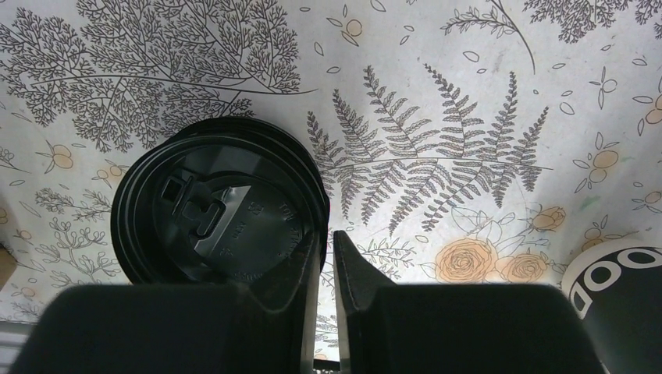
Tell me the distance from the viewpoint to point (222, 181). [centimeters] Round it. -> Point (222, 181) sits about 15 cm away.
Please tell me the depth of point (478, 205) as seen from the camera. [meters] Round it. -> It's 0.20 m away.
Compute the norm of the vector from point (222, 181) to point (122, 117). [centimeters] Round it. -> approx 8 cm
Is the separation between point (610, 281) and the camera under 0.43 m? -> Yes.
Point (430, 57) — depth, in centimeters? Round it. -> 16 cm, roughly.
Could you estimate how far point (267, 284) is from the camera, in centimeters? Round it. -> Roughly 8 cm.
